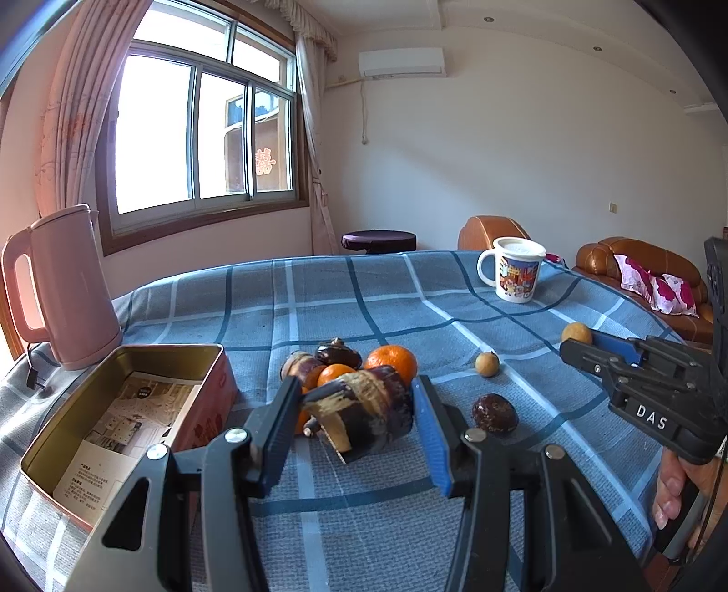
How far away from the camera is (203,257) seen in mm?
1312

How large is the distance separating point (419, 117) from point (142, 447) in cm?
273.7

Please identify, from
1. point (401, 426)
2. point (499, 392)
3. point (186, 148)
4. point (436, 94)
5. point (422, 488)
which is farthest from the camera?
point (436, 94)

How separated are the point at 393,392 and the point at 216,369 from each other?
164 millimetres

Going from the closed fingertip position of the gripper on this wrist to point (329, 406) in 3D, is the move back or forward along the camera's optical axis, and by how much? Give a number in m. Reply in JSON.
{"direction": "back", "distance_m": 0.024}

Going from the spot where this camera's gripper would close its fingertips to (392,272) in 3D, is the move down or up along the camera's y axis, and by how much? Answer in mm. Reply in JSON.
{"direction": "up", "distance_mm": 102}

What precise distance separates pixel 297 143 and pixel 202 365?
2.377 metres

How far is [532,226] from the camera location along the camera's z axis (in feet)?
6.951

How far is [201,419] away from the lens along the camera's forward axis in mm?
167

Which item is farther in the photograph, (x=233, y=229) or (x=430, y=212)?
(x=430, y=212)

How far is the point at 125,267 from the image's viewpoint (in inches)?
34.05

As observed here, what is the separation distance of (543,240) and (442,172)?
1.154 metres

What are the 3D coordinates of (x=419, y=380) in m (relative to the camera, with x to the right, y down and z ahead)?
(0.027, 0.029, 0.112)

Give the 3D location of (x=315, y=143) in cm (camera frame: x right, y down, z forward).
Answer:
(-34.7, -145.9, 209.0)

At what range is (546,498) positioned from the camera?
4.7cm

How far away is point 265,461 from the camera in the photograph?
0.070m

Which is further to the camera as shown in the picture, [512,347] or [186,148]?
[186,148]

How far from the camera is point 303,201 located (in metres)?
2.243

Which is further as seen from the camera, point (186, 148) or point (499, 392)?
point (186, 148)

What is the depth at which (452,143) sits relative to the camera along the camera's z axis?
6.707 feet

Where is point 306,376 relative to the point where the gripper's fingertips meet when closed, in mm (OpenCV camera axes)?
(-41, 20, 97)

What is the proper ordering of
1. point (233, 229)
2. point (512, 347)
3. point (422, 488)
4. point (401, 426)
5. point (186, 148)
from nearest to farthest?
point (401, 426), point (422, 488), point (512, 347), point (186, 148), point (233, 229)

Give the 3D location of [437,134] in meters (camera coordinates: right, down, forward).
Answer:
(0.729, -1.584, 2.044)

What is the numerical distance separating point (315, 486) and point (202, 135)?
70.09 inches

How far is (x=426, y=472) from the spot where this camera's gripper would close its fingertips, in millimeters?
94

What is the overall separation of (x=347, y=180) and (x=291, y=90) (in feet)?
3.401

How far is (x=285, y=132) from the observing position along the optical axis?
1956mm
